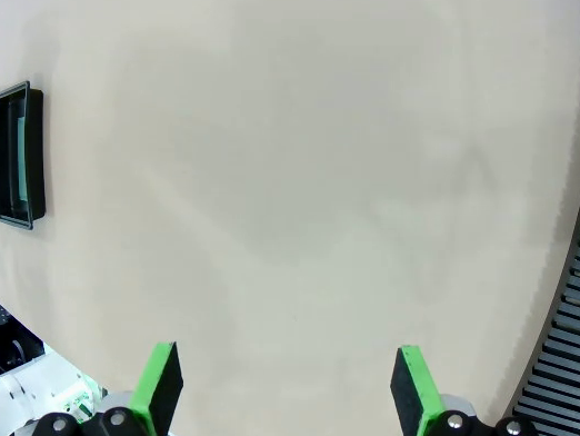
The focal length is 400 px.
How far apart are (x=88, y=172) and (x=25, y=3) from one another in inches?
12.94

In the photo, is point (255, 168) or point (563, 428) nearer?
point (563, 428)

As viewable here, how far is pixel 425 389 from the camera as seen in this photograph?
10.1 cm

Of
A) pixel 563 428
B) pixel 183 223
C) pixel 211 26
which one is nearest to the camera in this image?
pixel 563 428

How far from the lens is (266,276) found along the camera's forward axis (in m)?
0.299

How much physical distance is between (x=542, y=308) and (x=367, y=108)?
6.56 inches

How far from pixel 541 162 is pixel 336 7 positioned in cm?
16.2

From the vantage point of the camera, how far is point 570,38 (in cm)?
17.3

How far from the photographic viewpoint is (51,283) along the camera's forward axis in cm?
48.0

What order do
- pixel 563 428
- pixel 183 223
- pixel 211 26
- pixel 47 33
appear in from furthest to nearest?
1. pixel 47 33
2. pixel 183 223
3. pixel 211 26
4. pixel 563 428

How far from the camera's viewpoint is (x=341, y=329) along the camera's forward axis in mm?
275

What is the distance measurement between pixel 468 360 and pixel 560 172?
5.23 inches

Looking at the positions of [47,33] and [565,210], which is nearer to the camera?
[565,210]

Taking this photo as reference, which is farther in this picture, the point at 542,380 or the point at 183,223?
the point at 183,223

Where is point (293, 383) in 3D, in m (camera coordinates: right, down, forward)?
(0.004, 0.133, 0.303)

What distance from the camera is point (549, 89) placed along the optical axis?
18.6 centimetres

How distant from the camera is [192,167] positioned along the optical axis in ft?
1.042

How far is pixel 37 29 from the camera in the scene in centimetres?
42.2

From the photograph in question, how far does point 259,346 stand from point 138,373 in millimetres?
190

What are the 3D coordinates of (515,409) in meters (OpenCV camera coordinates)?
(0.144, 0.119, 0.203)

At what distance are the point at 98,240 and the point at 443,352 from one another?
35.8cm

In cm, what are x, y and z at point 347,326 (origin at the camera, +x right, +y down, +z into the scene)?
(4.1, 7.6, 27.3)

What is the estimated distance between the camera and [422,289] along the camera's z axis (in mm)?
243
